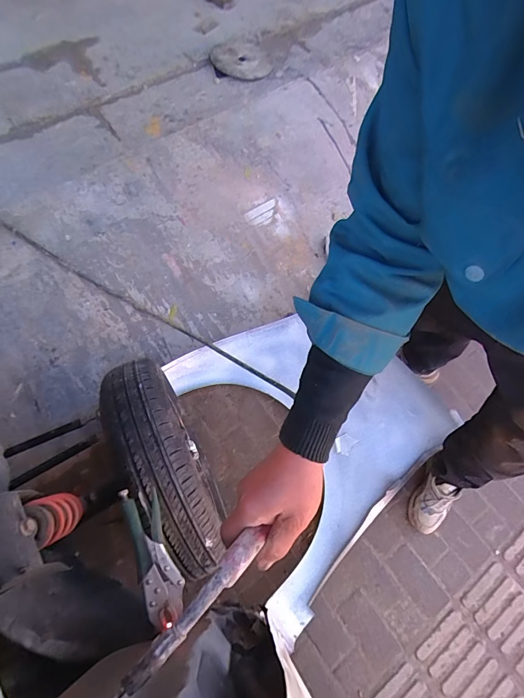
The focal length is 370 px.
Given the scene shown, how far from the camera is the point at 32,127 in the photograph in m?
1.382

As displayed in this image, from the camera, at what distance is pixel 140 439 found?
690 millimetres

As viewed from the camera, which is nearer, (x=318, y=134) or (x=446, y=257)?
(x=446, y=257)

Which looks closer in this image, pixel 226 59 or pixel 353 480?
pixel 353 480

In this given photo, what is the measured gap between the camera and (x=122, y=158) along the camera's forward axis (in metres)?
1.360

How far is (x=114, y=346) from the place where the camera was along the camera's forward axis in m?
1.249

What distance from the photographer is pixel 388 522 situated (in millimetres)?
1151

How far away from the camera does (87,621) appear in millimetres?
676

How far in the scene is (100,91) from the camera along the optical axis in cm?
147.6

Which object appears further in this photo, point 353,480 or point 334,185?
point 334,185

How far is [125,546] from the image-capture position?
1.110 metres

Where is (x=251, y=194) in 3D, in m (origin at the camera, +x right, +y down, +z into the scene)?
(-0.043, -0.607, 1.444)

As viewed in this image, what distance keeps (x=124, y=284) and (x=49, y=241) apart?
0.941 feet

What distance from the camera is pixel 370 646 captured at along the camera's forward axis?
102.7cm

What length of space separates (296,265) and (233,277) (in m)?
0.255

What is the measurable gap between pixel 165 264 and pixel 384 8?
1735 mm

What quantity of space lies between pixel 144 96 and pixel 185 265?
0.733 metres

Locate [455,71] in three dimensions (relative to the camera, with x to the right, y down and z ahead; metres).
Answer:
(0.107, -0.154, 0.204)

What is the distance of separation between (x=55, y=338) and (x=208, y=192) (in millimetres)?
767

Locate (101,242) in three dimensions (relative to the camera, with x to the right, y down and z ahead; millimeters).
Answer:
(-569, -376, 1301)

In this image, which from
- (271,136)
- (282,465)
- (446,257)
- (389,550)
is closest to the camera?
(446,257)

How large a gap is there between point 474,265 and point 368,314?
11.3cm

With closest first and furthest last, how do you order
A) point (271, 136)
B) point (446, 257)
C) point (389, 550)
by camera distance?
point (446, 257), point (389, 550), point (271, 136)
